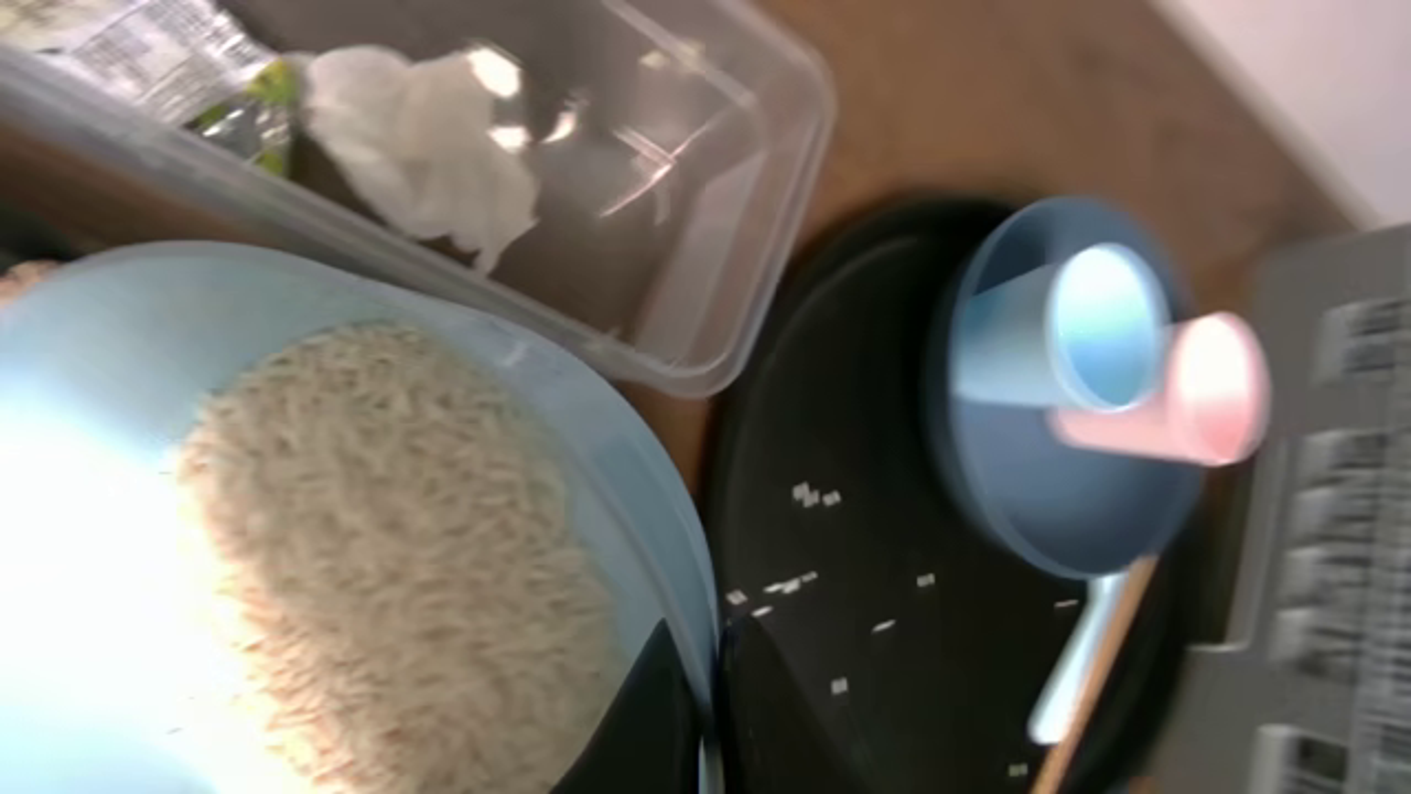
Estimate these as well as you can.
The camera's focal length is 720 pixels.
The maximum extent of the cup at (1061,331) is roughly 97 mm.
Measured across, the cup at (1061,331) comes to 66 mm.
